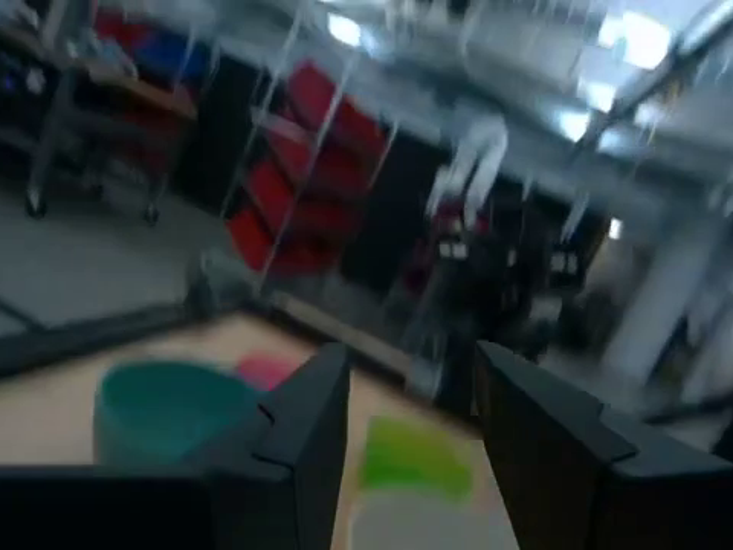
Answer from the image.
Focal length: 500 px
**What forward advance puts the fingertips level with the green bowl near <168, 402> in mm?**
255 millimeters

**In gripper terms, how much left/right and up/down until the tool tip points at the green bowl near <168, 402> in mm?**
left 180 millimeters, down 181 millimeters

